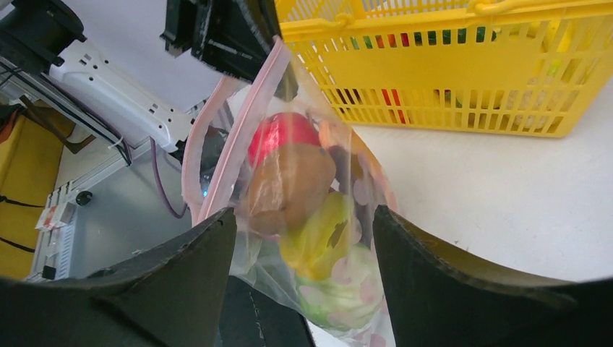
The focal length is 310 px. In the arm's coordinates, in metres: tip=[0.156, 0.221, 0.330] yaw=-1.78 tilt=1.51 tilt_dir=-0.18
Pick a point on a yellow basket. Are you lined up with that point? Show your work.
Yellow basket: at (476, 65)
Going straight down, the gripper lands at: (396, 323)
Error right in the picture ≈ 0.158 m
Error up in the picture ≈ 0.245 m
Picture right, in the arm's axes = (cos(yaw), sin(yaw)) = (cos(-1.78), sin(-1.78)) = (-0.208, -0.978)
Picture up, in the arm's axes = (-sin(yaw), cos(yaw)) = (0.978, -0.208)
Move = error right · picture right + error up · picture up = 0.158 · (-0.208, -0.978) + 0.245 · (0.978, -0.208) = (0.207, -0.205) m
New position = tip + move = (0.156, 0.221) + (0.207, -0.205) = (0.363, 0.016) m
Distance to move = √(0.207² + (-0.205)²) = 0.291 m
Lined up (within 0.02 m)? 0.291 ≥ 0.02, so no
